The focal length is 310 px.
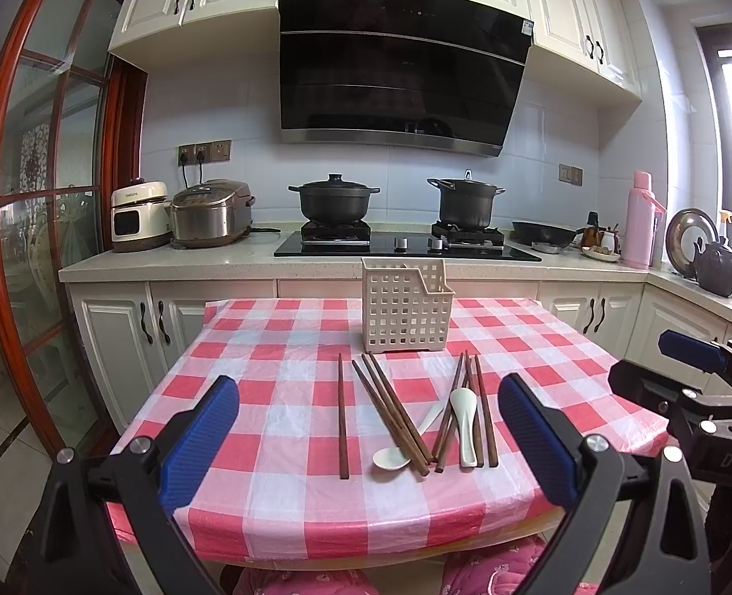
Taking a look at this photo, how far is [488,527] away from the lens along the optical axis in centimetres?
23.7

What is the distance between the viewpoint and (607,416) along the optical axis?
0.32 m

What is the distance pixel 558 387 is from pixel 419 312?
0.26 meters

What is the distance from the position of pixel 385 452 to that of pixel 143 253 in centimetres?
99.9

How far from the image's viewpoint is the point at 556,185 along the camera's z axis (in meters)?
1.31

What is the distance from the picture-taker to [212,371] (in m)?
0.44

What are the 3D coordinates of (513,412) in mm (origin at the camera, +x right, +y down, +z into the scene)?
(53, 42, 99)

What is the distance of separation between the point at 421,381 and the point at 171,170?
1.35 m

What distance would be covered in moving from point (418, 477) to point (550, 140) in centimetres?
160.4

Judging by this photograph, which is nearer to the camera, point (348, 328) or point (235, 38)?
point (348, 328)

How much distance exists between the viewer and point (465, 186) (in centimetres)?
93.6

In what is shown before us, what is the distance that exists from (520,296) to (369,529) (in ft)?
2.54

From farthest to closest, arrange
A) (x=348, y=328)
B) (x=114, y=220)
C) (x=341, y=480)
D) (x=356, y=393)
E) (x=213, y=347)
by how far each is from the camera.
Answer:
1. (x=114, y=220)
2. (x=348, y=328)
3. (x=213, y=347)
4. (x=356, y=393)
5. (x=341, y=480)

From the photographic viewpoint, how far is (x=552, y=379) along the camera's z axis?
0.43 m

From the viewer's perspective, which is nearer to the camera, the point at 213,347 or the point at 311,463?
the point at 311,463

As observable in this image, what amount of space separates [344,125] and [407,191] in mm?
389

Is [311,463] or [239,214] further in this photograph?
[239,214]

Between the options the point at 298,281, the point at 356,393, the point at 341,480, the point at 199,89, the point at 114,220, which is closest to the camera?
the point at 341,480

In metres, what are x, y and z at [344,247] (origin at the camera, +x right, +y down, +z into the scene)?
(-0.061, -0.140, 0.884)

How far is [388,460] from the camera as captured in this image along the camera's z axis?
0.29 metres

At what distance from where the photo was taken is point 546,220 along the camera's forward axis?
4.481 feet

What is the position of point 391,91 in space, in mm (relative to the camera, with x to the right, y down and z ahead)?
(89, -735, 950)

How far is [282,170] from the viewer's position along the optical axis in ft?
3.91
